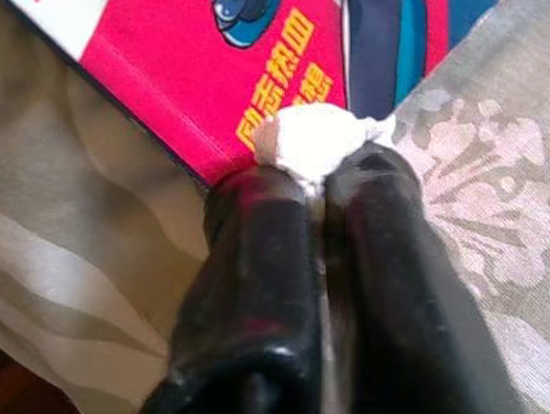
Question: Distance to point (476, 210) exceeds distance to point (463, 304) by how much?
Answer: by 4.3 centimeters

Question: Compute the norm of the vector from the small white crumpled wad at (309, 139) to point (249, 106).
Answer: ~1.4 centimeters

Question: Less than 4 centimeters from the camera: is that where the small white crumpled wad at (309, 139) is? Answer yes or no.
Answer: no

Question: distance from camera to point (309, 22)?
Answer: I'd say 9.5 centimeters.

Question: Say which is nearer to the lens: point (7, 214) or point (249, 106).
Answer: That would be point (249, 106).

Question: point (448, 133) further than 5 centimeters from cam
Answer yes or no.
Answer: yes

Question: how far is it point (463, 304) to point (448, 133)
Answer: Estimated: 5.3 centimeters.

